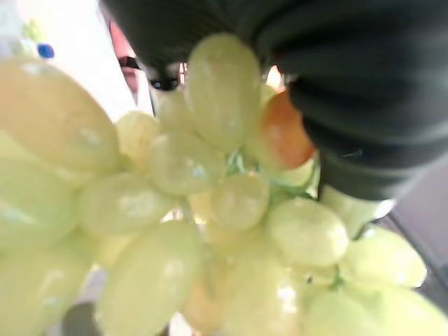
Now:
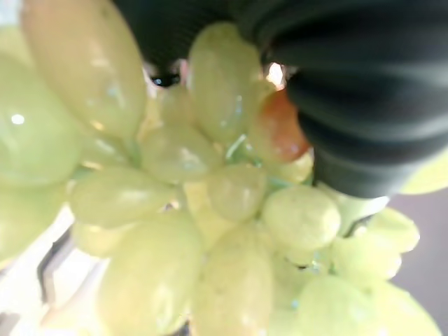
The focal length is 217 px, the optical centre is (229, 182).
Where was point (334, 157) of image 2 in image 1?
on the gripper
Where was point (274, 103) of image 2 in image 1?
moved
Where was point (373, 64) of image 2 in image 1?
on the gripper
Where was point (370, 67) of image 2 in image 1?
on the gripper
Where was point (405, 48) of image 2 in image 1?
on the gripper
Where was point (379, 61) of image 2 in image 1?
on the gripper
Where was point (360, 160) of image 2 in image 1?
on the gripper
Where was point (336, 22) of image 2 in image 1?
on the gripper
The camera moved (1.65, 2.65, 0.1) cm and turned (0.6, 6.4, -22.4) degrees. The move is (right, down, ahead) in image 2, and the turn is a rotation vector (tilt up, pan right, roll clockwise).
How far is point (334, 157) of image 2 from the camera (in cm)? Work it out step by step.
Match in image 1: it moves with the camera, so can't triangulate
Depth: about 5.0 cm
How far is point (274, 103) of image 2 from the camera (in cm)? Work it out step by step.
Match in image 1: it moved, so can't triangulate
Depth: about 5.9 cm
